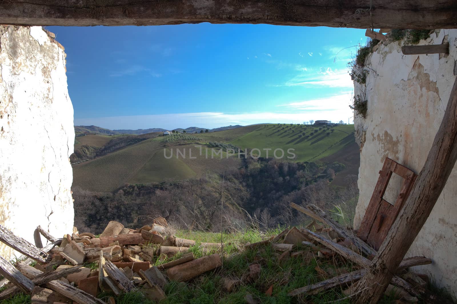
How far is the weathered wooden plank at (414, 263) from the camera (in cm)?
270.1
